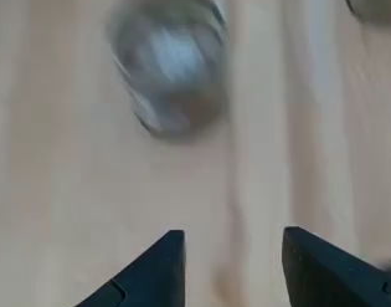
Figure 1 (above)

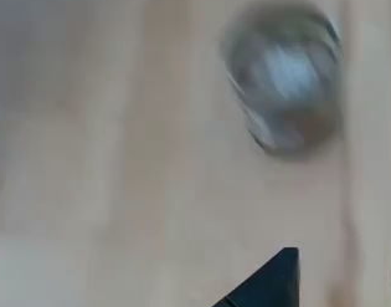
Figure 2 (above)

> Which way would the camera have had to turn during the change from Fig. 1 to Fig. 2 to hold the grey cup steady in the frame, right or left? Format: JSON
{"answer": "right"}
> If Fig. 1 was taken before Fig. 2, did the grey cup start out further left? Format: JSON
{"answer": "yes"}
